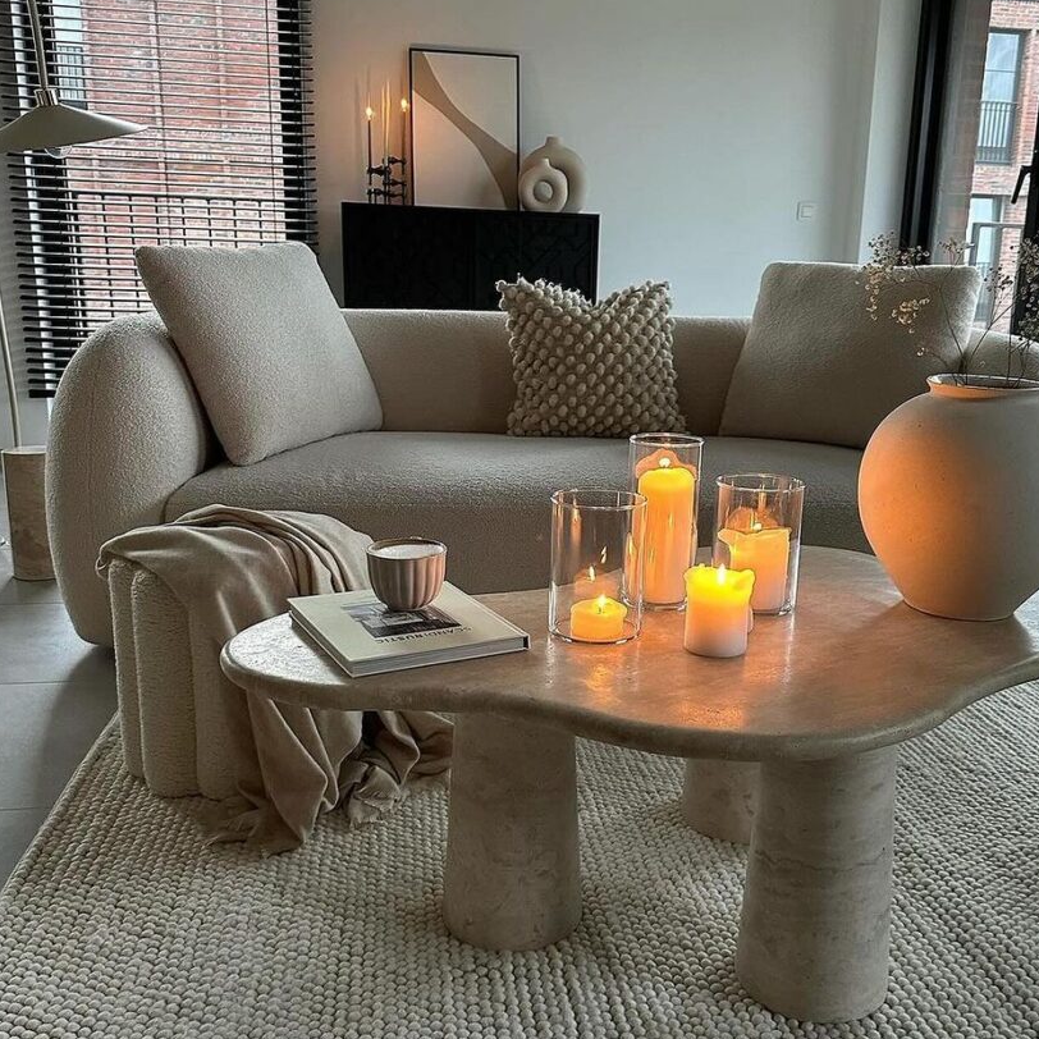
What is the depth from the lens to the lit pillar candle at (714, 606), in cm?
127.7
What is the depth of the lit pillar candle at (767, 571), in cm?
142.2
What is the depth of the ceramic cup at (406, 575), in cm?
134.2
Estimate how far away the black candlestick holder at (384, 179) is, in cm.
434.0
